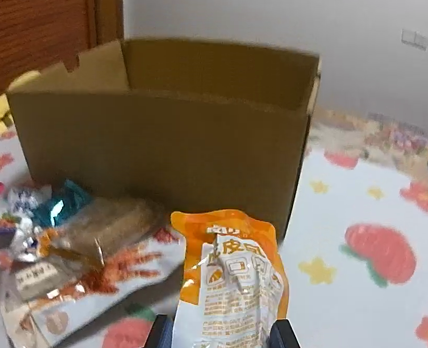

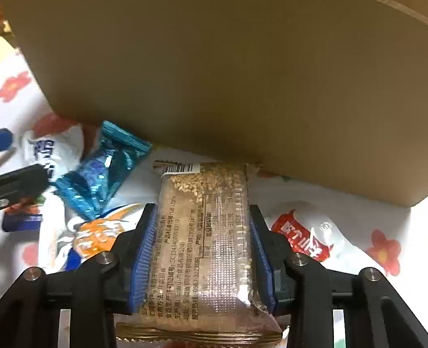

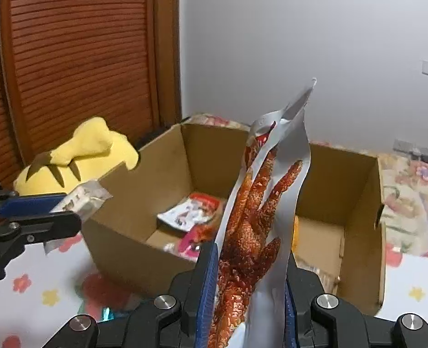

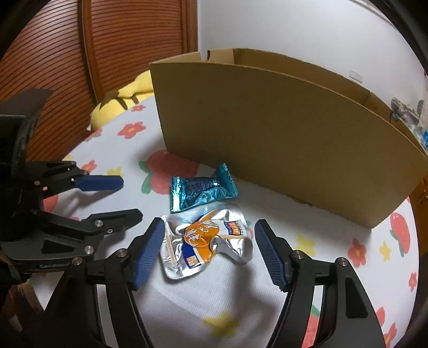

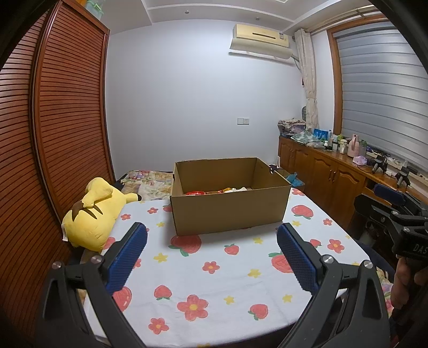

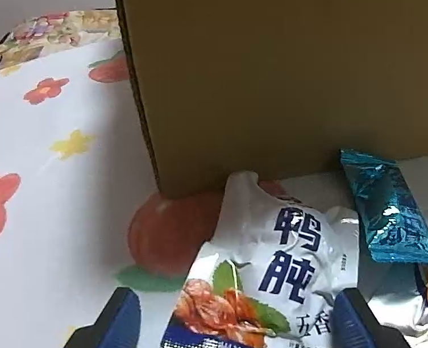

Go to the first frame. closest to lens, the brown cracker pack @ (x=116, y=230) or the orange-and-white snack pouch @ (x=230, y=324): The orange-and-white snack pouch
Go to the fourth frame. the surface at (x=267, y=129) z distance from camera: 12.4 centimetres
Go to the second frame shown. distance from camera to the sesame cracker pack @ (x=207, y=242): 10.0 centimetres
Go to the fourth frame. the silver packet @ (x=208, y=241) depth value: 12.3 centimetres
